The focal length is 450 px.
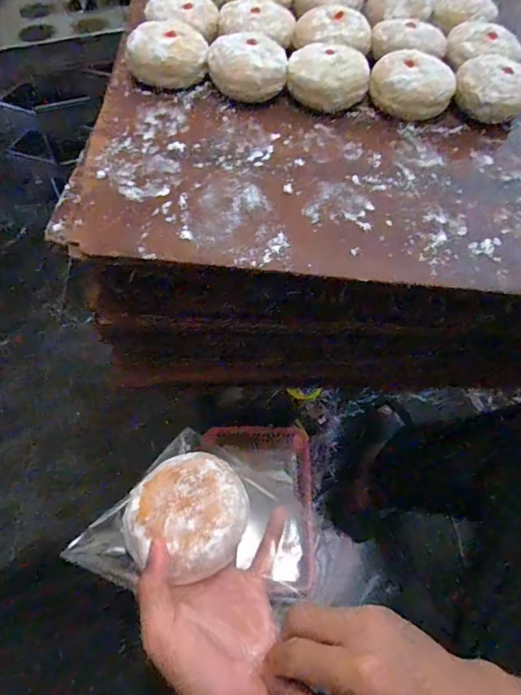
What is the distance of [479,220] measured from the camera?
427 mm

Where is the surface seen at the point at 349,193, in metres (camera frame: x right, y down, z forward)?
(0.086, -0.148, 0.436)

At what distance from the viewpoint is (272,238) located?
15.71 inches

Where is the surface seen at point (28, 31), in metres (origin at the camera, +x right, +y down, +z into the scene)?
(-0.574, -0.783, 1.126)

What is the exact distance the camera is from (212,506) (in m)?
0.317

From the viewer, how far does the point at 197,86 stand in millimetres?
505

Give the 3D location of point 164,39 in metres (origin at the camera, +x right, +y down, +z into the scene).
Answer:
(-0.099, -0.319, 0.471)

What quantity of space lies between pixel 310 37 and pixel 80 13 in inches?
36.01

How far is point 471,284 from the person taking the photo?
389mm

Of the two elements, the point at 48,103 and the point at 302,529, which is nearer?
the point at 302,529

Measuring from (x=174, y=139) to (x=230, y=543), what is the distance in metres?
0.381

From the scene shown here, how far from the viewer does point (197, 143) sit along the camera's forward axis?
458 millimetres

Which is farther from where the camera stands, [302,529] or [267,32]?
[302,529]

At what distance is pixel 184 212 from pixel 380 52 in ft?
1.110

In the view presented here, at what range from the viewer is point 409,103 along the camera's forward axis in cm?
47.4

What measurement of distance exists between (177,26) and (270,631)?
57.3 cm

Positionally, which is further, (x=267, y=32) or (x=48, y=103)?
(x=48, y=103)

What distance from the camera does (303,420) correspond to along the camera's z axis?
2.914 ft

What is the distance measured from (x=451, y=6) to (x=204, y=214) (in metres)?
0.455

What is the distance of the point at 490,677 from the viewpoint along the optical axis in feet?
0.881

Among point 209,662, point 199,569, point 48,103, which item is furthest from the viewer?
point 48,103

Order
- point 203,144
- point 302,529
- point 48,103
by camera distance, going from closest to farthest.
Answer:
point 203,144 → point 302,529 → point 48,103

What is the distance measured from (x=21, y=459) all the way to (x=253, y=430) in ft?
2.185
